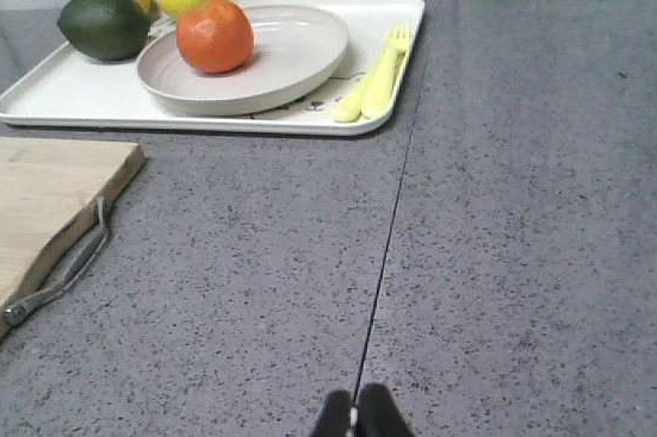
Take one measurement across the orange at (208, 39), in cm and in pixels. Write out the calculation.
Actual size ≈ 6.8 cm
Edge pixels: (182, 53), (248, 20)
Size in the image = √((248 - 182)² + (53 - 20)²) = 74 px
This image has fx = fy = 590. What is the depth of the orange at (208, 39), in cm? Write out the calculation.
Distance = focal length × actual size / size in the image = 590 × 6.8 / 74 = 54.2 cm
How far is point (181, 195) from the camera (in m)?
0.442
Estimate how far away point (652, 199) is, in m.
0.387
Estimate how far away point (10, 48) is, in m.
0.685
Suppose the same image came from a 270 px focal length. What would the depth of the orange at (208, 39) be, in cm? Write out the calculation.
Distance = focal length × actual size / size in the image = 270 × 6.8 / 74 = 24.8 cm
